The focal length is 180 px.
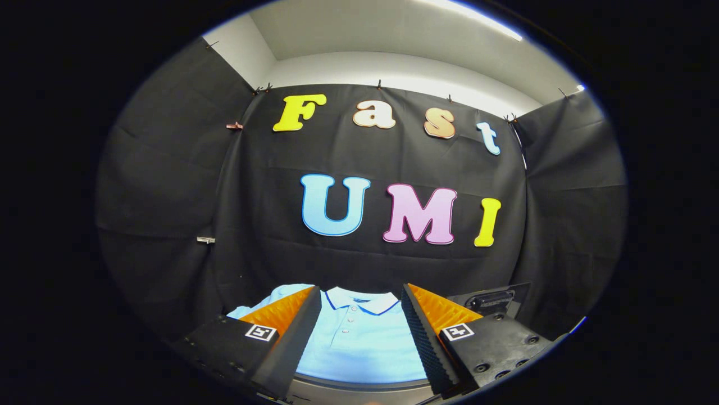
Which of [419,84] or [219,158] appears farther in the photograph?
[419,84]

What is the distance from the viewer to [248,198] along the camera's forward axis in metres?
0.829

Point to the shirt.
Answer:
[359, 343]

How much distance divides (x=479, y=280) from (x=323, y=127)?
1364 millimetres

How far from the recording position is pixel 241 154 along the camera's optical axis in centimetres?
83.8

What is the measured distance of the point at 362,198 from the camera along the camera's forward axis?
2.848 feet

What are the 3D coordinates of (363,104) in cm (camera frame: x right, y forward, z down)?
(-0.5, 92.7, -69.4)

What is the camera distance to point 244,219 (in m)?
0.821

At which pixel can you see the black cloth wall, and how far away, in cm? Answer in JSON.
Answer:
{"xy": [365, 264], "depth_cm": 83.4}

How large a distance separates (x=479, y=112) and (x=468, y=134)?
13.90 inches

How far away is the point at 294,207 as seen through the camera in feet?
2.774

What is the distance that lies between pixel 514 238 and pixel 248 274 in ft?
5.512

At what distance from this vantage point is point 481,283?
82.9 centimetres

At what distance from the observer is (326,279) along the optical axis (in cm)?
81.7

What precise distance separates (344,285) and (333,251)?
0.212 m

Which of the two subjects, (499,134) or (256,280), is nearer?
(256,280)

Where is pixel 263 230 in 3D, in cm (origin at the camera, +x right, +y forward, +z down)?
(-52.6, 82.5, 14.9)

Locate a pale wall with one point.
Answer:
[404,71]

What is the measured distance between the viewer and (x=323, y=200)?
856 millimetres
